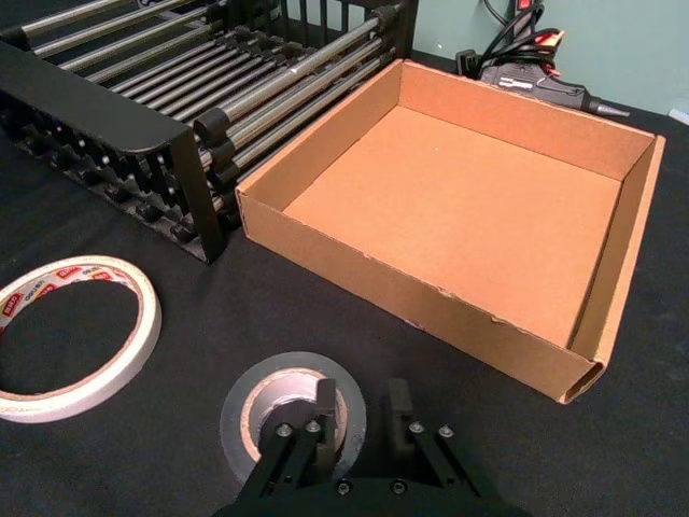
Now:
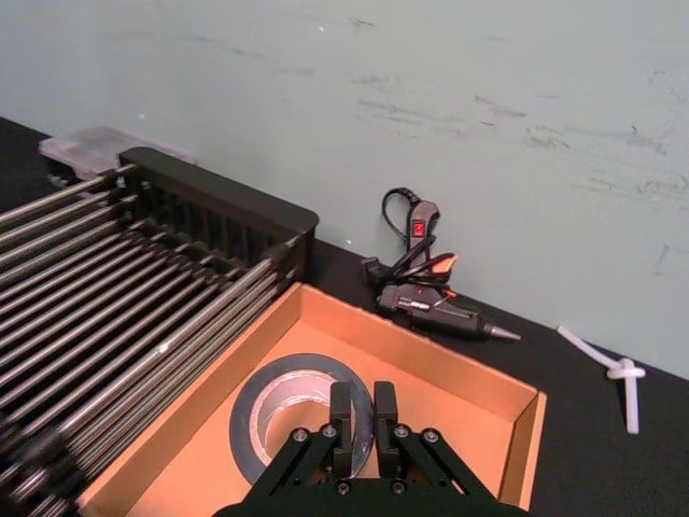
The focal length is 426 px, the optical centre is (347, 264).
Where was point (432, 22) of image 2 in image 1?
out of view
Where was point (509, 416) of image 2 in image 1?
[618, 173]
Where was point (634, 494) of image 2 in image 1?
out of view
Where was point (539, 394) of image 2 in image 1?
[657, 138]
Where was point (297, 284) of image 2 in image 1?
[398, 61]
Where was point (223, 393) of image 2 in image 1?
[337, 149]
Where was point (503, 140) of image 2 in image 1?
out of view
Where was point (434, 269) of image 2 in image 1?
[538, 43]
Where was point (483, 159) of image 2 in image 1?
out of view
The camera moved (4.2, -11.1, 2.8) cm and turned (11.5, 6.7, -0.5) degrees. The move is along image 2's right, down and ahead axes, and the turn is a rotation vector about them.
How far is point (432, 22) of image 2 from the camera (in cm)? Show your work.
Same point in image 1: out of view, so can't triangulate
Estimated depth ~ 30.7 cm
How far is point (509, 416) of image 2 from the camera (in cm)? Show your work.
Same point in image 1: (618, 173)
Lens distortion: small
Without the rotation = (618, 173) rotated by (-11.5, -6.7, 0.5) degrees = (548, 265)
Parallax in y = 265 - 416 = -151 px
Pixels from centre = 265 - 264 = 1 px
Depth = (focal length * move down - pixels from centre * move ahead) / parallax = (426 * (-11.1) - 1 * 2.8) / (-151) = (-4728.6 - 2.8) / (-151) = -4731.4 / (-151) = 31.3 cm
